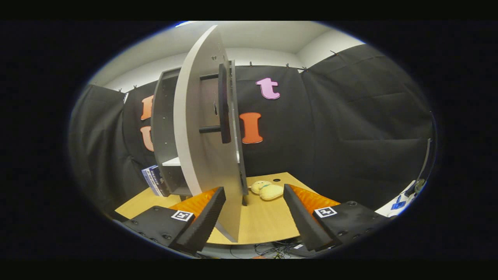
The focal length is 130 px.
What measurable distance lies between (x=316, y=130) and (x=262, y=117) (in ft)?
1.824

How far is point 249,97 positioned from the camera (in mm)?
1085

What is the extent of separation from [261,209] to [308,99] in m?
1.209

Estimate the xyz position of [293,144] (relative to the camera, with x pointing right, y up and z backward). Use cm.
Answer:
(38.7, 0.2, -115.3)

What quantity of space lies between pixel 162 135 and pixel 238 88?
834 millimetres

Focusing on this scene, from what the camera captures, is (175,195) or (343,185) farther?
(343,185)

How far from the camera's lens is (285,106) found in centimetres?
113.1

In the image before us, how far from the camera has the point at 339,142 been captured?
91.3cm

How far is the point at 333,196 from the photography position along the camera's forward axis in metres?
0.926

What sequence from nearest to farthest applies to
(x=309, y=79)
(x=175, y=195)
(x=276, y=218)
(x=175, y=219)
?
(x=175, y=219) → (x=276, y=218) → (x=175, y=195) → (x=309, y=79)

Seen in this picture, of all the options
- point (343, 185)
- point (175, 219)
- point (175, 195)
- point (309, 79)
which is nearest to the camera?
point (175, 219)

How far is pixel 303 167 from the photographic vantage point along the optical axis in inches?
46.18

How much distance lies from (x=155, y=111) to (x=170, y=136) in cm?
19.5

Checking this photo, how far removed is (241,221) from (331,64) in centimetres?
155.9

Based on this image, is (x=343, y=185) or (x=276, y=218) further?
(x=343, y=185)

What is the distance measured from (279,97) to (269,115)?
0.775ft

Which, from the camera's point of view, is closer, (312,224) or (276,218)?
(312,224)

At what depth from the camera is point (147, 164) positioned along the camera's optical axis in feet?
3.165

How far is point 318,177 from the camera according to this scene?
111.3 cm

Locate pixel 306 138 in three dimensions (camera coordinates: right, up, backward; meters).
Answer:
(0.532, 0.071, -1.154)

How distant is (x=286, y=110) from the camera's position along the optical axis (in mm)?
1133

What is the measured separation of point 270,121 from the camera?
1125 millimetres

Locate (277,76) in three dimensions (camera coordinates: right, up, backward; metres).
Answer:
(0.269, 0.814, -1.117)
